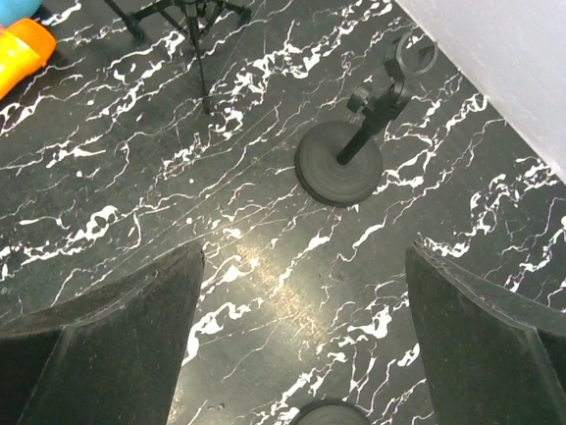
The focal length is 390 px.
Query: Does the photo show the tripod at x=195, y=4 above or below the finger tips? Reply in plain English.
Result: In the photo, the tripod at x=195, y=4 is above the finger tips.
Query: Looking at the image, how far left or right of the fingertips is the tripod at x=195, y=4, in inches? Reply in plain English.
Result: Just about 4.8 inches to the left.
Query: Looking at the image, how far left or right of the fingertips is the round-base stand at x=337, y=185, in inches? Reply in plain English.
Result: Just about 1.6 inches to the right.
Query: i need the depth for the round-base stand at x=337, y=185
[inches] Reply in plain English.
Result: Estimated at 19.0 inches.
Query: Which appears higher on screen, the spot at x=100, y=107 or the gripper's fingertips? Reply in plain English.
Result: The spot at x=100, y=107 is higher in the camera image.
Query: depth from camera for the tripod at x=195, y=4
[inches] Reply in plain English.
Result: Around 16.6 inches.
